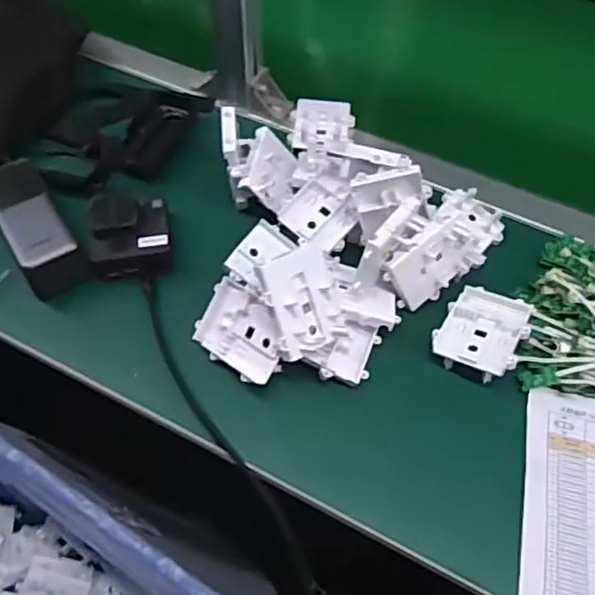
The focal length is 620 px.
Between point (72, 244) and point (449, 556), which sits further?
point (72, 244)

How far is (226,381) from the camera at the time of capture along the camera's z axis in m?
0.516

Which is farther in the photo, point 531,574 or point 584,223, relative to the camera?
point 584,223

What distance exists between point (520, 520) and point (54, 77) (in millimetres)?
620

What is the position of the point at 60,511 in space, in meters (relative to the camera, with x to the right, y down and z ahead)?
(-0.240, 0.217, 0.630)

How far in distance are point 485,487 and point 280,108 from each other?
1.466 ft

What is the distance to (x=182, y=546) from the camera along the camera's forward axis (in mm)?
944

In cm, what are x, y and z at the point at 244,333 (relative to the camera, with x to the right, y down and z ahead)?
(-4.4, 3.0, 51.9)

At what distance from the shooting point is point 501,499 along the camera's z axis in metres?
0.480

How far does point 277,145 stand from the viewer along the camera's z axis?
60.9cm

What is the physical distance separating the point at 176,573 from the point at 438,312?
353 mm

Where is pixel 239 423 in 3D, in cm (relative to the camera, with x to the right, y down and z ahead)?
(-4.8, 10.2, 50.8)

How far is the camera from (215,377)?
0.519m

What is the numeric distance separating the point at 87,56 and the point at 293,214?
14.04 inches

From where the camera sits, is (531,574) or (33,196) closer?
(531,574)

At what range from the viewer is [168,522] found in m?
0.944

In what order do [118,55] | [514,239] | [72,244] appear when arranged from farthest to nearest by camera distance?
[118,55], [514,239], [72,244]

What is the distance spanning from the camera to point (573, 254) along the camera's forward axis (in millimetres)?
588

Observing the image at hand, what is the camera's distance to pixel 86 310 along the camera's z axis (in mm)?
629

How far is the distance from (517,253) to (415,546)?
285 mm

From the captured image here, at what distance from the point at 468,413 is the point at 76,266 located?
1.187ft

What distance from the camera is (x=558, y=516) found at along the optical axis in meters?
0.468

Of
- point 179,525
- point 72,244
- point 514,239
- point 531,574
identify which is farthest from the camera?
point 179,525
